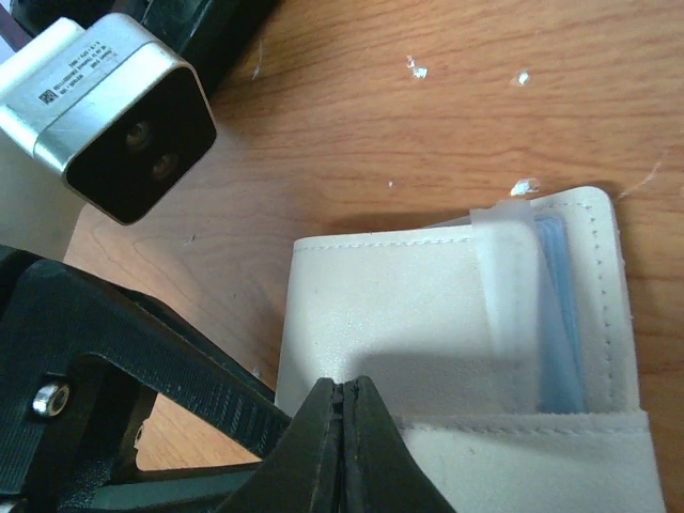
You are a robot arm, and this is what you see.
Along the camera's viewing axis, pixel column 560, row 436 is 7 centimeters out.
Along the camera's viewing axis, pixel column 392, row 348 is 10 centimeters out.
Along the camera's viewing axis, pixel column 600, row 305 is 8 centimeters out.
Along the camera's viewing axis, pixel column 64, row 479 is 9 centimeters out.
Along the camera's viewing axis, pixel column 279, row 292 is 15 centimeters out.
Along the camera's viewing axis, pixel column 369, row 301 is 10 centimeters out.
